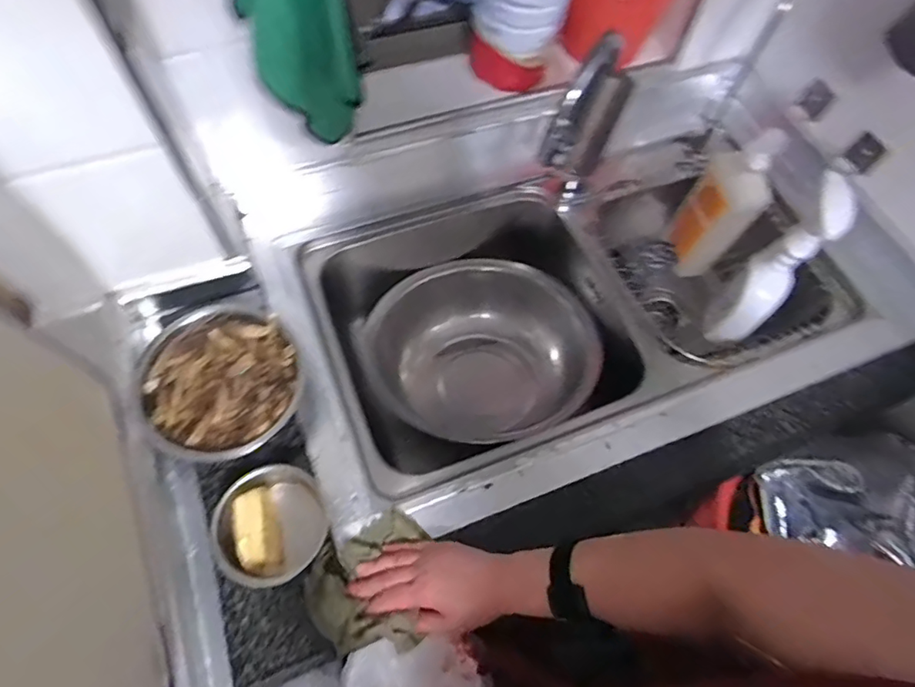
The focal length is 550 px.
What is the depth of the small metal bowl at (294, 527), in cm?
57.7
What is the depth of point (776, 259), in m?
0.698
